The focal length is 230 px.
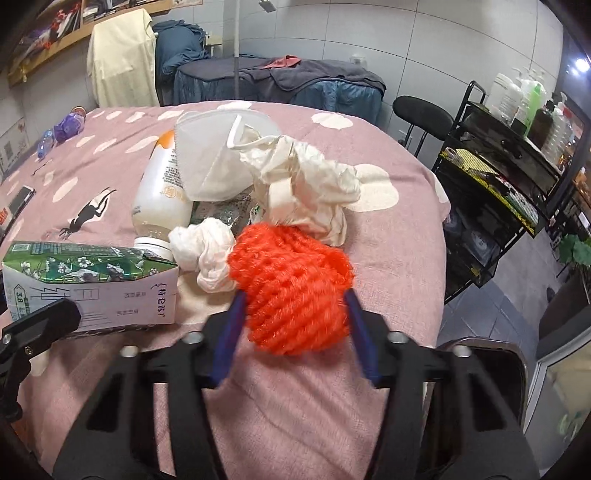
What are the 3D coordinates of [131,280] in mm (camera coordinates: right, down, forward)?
(-91, 23, 99)

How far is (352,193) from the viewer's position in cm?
15.5

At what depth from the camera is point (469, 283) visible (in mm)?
621

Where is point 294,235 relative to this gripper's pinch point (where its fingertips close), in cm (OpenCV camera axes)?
(-0.3, -3.8, 1.4)

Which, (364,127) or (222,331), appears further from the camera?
(364,127)

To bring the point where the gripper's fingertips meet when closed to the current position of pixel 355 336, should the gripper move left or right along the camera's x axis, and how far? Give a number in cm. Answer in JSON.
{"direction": "right", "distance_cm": 2.4}

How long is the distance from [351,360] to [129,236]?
0.227 meters

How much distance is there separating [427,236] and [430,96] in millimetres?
1064

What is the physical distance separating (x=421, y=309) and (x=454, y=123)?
0.583 metres

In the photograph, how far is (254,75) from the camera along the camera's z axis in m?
0.661

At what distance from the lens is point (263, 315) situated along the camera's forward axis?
10.3 centimetres

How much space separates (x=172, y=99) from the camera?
157.6cm

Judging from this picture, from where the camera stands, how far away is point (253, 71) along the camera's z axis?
0.672 m

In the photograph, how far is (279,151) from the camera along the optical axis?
0.145 m

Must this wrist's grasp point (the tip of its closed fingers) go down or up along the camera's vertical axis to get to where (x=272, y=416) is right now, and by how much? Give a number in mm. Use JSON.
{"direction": "down", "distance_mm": 58}

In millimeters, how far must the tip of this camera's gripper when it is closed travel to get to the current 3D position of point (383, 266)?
77

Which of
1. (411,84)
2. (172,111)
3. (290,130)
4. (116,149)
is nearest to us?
(290,130)

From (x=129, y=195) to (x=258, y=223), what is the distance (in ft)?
0.646

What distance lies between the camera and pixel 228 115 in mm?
169

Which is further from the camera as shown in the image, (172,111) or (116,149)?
(172,111)

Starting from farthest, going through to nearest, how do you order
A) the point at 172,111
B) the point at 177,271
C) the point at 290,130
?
the point at 172,111
the point at 290,130
the point at 177,271

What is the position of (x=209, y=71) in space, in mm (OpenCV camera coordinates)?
(-531, -1018, 1034)

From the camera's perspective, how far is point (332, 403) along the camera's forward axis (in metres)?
0.096

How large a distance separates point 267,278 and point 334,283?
3.3 cm

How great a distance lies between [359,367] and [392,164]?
0.232m

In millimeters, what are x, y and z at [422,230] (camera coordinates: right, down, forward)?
(122, -8, 198)

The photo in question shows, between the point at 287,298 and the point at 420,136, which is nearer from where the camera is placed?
the point at 287,298
